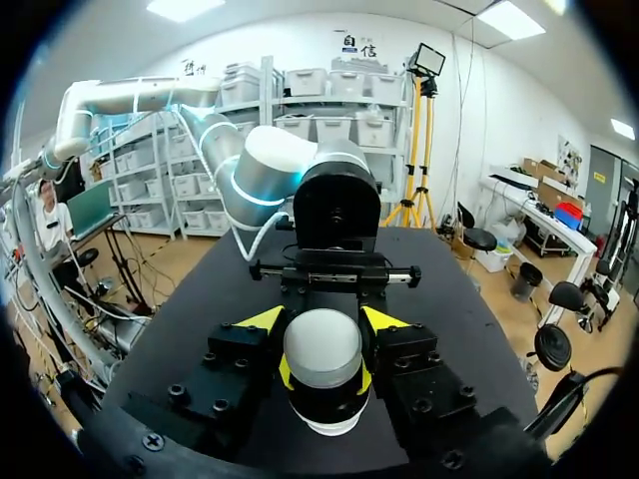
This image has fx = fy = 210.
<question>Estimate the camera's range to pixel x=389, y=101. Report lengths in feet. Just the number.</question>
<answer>4.5</answer>
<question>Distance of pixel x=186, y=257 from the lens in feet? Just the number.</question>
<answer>5.7</answer>
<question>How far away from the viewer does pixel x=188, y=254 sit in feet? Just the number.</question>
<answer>5.8</answer>
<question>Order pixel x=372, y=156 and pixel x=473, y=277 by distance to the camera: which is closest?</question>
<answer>pixel x=473, y=277</answer>
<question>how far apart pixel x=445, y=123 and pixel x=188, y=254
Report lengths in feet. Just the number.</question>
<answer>9.9</answer>
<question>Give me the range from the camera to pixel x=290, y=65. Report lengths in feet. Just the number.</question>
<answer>5.4</answer>
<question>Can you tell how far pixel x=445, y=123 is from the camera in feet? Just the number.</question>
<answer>5.8</answer>
